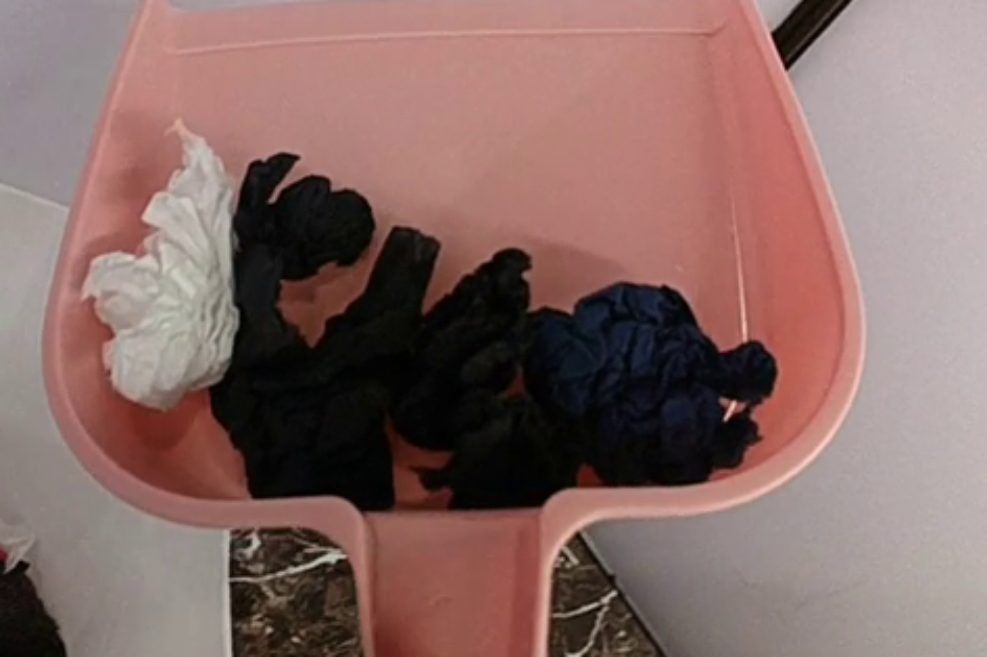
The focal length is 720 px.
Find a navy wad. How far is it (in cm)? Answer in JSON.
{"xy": [639, 378], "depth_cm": 11.8}
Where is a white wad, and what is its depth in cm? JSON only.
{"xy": [170, 295], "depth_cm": 12.3}
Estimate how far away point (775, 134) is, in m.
0.126
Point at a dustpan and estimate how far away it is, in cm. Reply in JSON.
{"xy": [462, 138], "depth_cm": 14.5}
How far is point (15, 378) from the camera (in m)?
0.253
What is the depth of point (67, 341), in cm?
10.9
